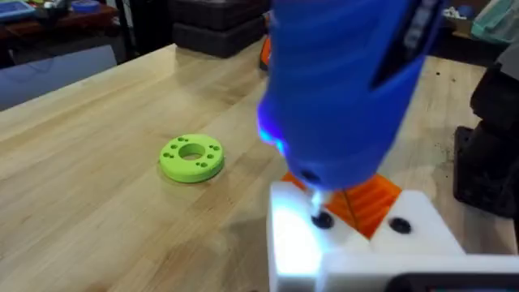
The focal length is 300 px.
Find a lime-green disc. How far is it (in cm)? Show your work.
Location: (191, 154)
Endpoints: (160, 158), (223, 158)
Span in pixels = 223 - 160 = 63 px
Actual span ≈ 8.6 cm
Depth = focal length * actual span / span in pixels = 300 * 8.6 / 63 = 41.0 cm
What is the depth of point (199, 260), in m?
0.31
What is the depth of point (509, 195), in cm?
38.8
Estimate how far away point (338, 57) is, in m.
0.07
